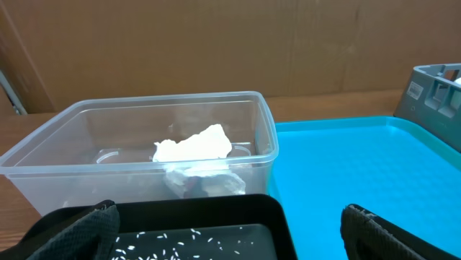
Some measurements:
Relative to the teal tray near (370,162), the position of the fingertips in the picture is lower.
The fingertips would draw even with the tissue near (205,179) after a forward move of 13.6 centimetres.
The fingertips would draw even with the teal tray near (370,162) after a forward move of 24.2 centimetres.
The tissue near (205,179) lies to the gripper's left.
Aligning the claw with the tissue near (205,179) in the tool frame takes 2.7 centimetres left and 8.8 centimetres down.
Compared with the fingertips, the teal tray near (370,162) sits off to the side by 22.3 centimetres right.
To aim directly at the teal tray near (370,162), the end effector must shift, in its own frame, down.
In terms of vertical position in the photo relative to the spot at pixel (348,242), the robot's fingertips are further up.
